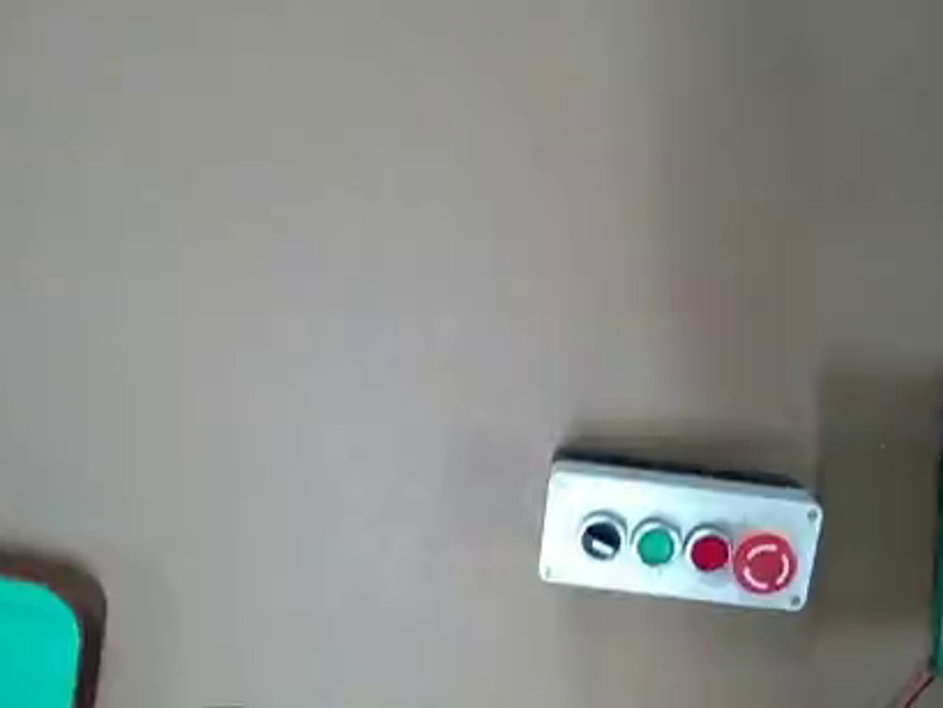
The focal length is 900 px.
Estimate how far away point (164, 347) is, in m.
0.60
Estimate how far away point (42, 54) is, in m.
0.56
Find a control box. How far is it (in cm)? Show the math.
Location: (649, 529)
Edge pixels: (544, 516), (814, 550)
Apparent size = sqrt((814 - 544)^2 + (550 - 516)^2) = 272 px
Physical size: about 16.9 cm
Depth = focal length * physical size / apparent size = 900 * 16.9 / 272 = 55.9 cm
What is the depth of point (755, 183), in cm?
57.7
